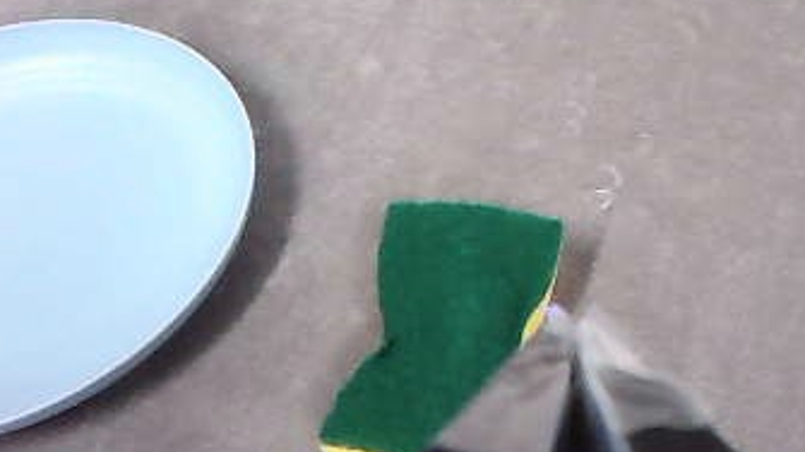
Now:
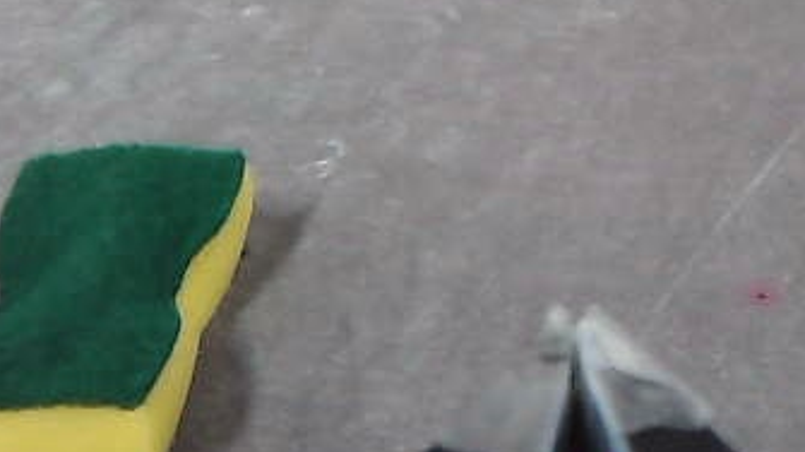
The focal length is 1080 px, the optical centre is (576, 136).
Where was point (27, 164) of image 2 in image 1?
[391, 209]
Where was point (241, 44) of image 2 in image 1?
[520, 33]
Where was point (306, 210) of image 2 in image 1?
[595, 245]
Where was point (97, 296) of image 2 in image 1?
[474, 366]
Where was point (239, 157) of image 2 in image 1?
[557, 224]
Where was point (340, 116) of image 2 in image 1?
[613, 137]
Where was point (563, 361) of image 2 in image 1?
on the gripper
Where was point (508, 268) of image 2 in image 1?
[764, 335]
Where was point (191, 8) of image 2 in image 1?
out of view
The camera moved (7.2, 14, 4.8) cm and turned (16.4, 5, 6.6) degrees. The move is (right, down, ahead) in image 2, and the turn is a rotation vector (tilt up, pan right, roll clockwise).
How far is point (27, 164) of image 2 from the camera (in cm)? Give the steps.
In image 1: (391, 209)
Lens distortion: small
With the camera's turn undone = (391, 209) rotated by (-16.4, -5, -6.6) degrees = (305, 568)
Parallax in y = 568 - 164 = 404 px
Pixels from centre = 568 - 136 = 432 px
Depth = (focal length * move down - pixels from centre * move ahead) / parallax = (1080 * 14 - 432 * 4.8) / 404 = (15120 - 2073.6) / 404 = 13046.4 / 404 = 32.3 cm
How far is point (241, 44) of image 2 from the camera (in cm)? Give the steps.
In image 1: (520, 33)
Lens distortion: small
With the camera's turn undone = (520, 33) rotated by (-16.4, -5, -6.6) degrees = (429, 358)
Parallax in y = 358 - 44 = 314 px
Pixels from centre = 358 - 136 = 222 px
Depth = (focal length * move down - pixels from centre * move ahead) / parallax = (1080 * 14 - 222 * 4.8) / 314 = (15120 - 1065.6) / 314 = 14054.4 / 314 = 44.8 cm
